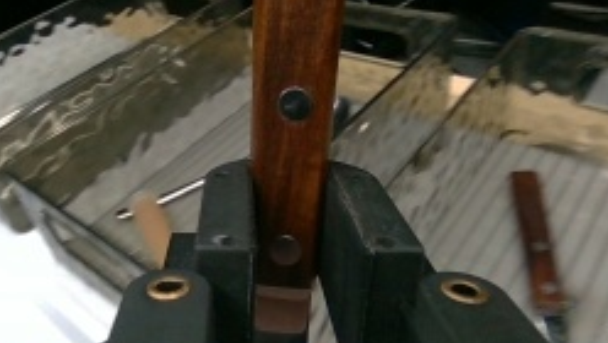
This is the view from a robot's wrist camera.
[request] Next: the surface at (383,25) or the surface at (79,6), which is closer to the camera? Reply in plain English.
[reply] That's the surface at (383,25).
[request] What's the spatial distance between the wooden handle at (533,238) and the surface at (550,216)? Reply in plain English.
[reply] My estimate is 2.9 cm.
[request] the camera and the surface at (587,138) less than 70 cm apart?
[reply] Yes
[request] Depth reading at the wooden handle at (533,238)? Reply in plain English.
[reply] The wooden handle at (533,238) sits about 30.2 cm away.
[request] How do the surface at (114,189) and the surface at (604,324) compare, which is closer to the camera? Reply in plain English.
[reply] The surface at (604,324) is closest.
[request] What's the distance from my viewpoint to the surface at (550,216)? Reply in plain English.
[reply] Estimated at 32.3 cm.
